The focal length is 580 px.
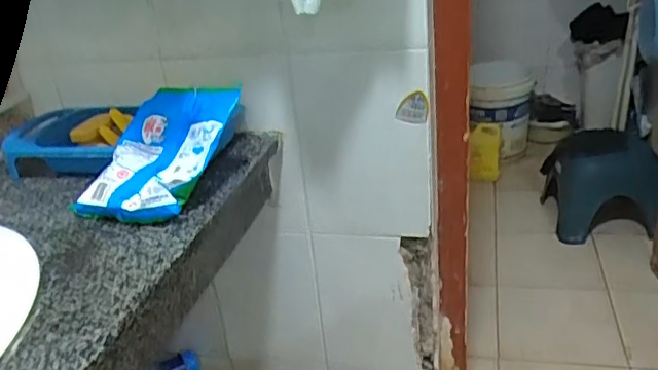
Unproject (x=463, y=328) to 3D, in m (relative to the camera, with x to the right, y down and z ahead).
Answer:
(0.253, 0.271, 1.099)

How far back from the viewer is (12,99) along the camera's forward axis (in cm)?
96.9

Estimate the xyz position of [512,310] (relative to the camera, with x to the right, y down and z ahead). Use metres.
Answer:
(0.528, 0.362, 1.675)

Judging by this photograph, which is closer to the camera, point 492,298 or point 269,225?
point 269,225

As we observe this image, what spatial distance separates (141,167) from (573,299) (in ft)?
4.42

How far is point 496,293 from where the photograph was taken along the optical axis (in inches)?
65.39

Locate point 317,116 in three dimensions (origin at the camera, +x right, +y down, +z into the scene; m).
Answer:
(-0.019, -0.108, 0.917)

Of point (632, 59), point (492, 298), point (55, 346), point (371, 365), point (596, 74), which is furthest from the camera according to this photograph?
point (596, 74)

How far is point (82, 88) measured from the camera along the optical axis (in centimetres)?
97.4

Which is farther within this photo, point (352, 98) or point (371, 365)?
point (371, 365)

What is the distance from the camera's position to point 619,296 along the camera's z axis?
5.334 ft

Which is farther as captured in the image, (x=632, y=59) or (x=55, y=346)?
(x=632, y=59)

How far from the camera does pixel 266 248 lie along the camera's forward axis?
1.02 metres

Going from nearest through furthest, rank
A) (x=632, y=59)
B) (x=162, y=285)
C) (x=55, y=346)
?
(x=55, y=346), (x=162, y=285), (x=632, y=59)

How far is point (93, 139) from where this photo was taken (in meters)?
0.85

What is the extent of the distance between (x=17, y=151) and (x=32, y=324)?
1.224ft

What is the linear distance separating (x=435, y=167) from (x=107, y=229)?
0.50 m

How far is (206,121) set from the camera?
721mm

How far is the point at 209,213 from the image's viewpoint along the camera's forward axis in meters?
0.68

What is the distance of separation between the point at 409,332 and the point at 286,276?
0.783 ft

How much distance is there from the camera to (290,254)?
1012mm

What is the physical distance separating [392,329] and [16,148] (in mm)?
662

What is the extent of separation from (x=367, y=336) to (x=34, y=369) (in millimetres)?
664
